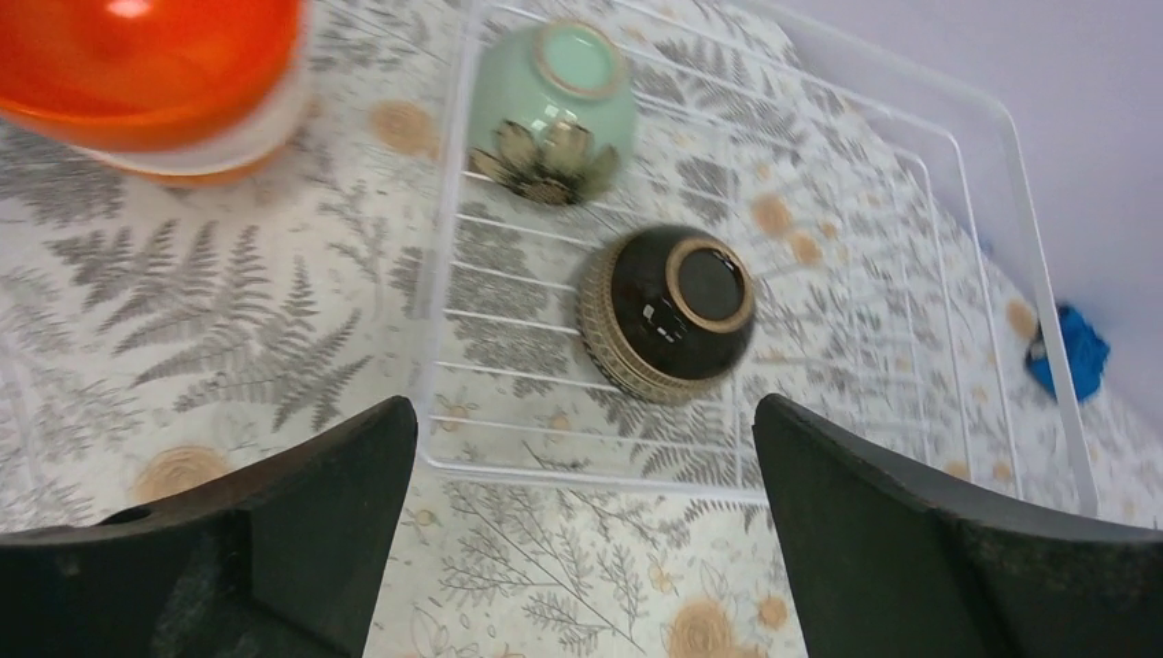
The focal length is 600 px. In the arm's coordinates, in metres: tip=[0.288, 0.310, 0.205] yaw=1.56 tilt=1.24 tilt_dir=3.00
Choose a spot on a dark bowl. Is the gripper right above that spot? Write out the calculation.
Dark bowl: pixel (665, 315)
Going straight down, the gripper lands at: (457, 483)
Offset right in the image ≈ 0.092 m
Offset up in the image ≈ 0.083 m
Image right, in the arm's axes = (cos(yaw), sin(yaw)) = (cos(1.56), sin(1.56)) = (0.011, 1.000)
Image up, in the arm's axes = (-sin(yaw), cos(yaw)) = (-1.000, 0.011)
Move = offset right · image right + offset up · image up = 0.092 · (0.011, 1.000) + 0.083 · (-1.000, 0.011) = (-0.082, 0.093) m
Target = tip + move = (0.288, 0.310) + (-0.082, 0.093) = (0.206, 0.403) m
Length of the move = √((-0.082)² + 0.093²) = 0.124 m
Lined up (within 0.02 m)? 0.124 ≥ 0.02, so no
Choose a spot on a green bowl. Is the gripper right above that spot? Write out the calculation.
Green bowl: pixel (554, 95)
Going straight down, the gripper lands at: (457, 483)
Offset right in the image ≈ 0.025 m
Offset up in the image ≈ 0.201 m
Image right, in the arm's axes = (cos(yaw), sin(yaw)) = (cos(1.56), sin(1.56)) = (0.011, 1.000)
Image up, in the arm's axes = (-sin(yaw), cos(yaw)) = (-1.000, 0.011)
Move = offset right · image right + offset up · image up = 0.025 · (0.011, 1.000) + 0.201 · (-1.000, 0.011) = (-0.201, 0.027) m
Target = tip + move = (0.288, 0.310) + (-0.201, 0.027) = (0.087, 0.337) m
Length of the move = √((-0.201)² + 0.027²) = 0.203 m
Lined up (within 0.02 m)? 0.203 ≥ 0.02, so no
